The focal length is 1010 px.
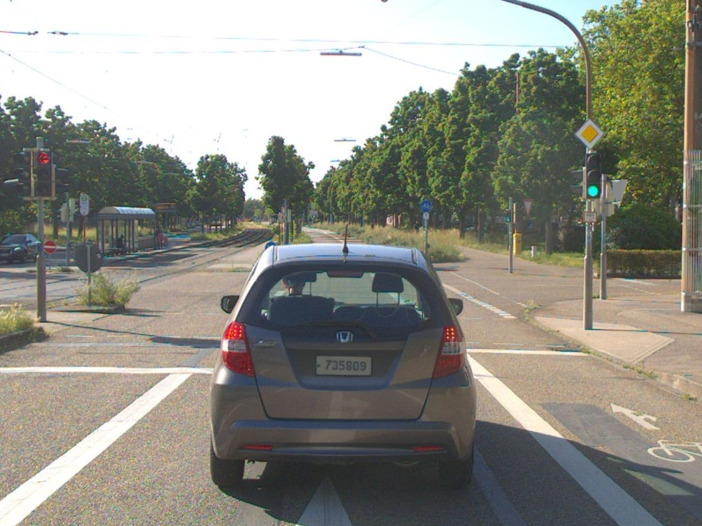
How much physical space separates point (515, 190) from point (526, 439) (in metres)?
47.4

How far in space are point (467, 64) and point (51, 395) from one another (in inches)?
2803

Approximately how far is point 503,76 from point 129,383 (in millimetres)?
57911

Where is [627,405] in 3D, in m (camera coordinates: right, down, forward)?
(2.75, 1.35, 10.04)

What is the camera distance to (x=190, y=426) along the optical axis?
8532 millimetres

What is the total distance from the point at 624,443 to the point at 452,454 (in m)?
2.70

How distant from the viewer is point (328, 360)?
5.99 m

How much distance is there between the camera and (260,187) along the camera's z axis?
220ft

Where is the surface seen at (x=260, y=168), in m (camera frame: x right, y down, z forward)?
(-5.05, -5.08, 56.79)

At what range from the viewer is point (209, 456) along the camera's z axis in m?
7.35

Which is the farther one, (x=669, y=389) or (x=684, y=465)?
(x=669, y=389)

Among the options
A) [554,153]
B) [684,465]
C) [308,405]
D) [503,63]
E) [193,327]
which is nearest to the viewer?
[308,405]

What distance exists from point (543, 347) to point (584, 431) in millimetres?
7328

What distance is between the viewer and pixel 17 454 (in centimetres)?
738

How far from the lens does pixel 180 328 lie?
17.9 meters

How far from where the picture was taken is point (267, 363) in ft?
19.4

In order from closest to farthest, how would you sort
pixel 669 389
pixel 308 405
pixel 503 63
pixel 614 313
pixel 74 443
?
pixel 308 405 → pixel 74 443 → pixel 669 389 → pixel 614 313 → pixel 503 63

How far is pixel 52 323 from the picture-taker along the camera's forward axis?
1856cm

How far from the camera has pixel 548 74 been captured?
54035mm

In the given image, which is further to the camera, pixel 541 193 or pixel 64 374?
pixel 541 193

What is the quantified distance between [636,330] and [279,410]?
13.4 m

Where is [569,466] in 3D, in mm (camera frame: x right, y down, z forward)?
(1550, 1376, 7137)

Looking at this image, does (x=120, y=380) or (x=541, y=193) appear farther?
(x=541, y=193)
